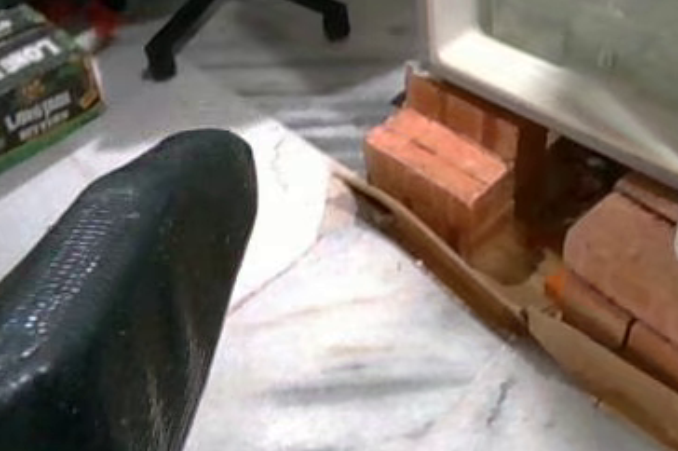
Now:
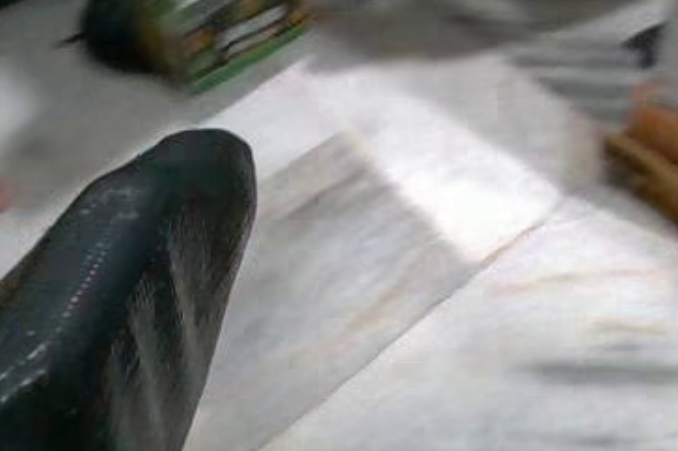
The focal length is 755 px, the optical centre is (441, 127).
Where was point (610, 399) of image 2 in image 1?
[335, 414]
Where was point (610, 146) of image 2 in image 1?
[358, 191]
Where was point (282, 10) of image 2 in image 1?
[68, 95]
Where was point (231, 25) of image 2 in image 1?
[14, 111]
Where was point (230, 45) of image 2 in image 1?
[18, 130]
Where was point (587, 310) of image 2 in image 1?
[324, 337]
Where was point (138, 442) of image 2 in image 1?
on the gripper
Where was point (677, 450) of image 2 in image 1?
out of view
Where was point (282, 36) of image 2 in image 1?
[76, 119]
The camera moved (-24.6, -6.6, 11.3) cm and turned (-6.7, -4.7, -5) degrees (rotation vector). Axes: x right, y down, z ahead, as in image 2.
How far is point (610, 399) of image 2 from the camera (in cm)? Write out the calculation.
Match in image 1: (335, 414)
Lens distortion: small
With the camera's turn undone = (335, 414) rotated by (6.7, 4.7, 5) degrees = (380, 308)
Disparity in x = 380 - 610 = -230 px
Pixels from centre = 380 - 441 = -61 px
Depth = (focal length * move right - pixels from centre * move ahead) / disparity = (755 * (-24.6) - (-61) * 11.3) / (-230) = (-18573 - (-689.3)) / (-230) = -17883.7 / (-230) = 77.8 cm
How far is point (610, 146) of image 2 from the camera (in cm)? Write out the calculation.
Match in image 1: (358, 191)
Lens distortion: small
With the camera's turn undone = (358, 191) rotated by (6.7, 4.7, 5) degrees = (419, 98)
Disparity in x = 419 - 610 = -191 px
Pixels from centre = 419 - 441 = -22 px
Depth = (focal length * move right - pixels from centre * move ahead) / disparity = (755 * (-24.6) - (-22) * 11.3) / (-191) = (-18573 - (-248.6)) / (-191) = -18324.4 / (-191) = 95.9 cm
